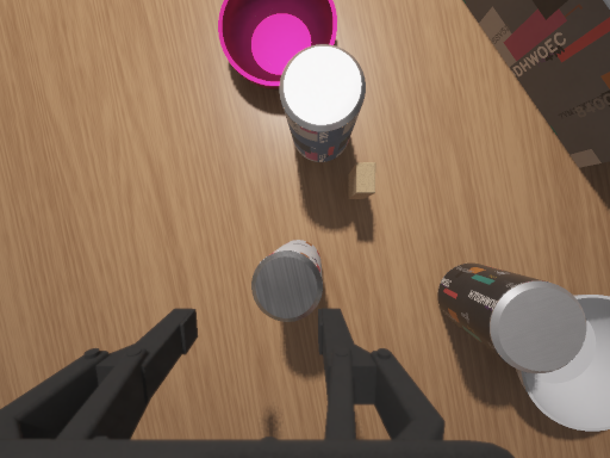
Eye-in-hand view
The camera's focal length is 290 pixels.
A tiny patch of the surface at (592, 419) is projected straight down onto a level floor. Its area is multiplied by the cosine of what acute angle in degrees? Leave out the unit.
73
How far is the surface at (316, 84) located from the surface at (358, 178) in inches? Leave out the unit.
3
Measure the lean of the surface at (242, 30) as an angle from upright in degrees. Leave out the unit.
53
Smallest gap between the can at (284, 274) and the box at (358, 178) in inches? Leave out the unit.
3
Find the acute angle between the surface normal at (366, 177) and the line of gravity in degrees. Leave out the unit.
0
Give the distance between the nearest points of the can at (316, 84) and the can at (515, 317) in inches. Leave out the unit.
7
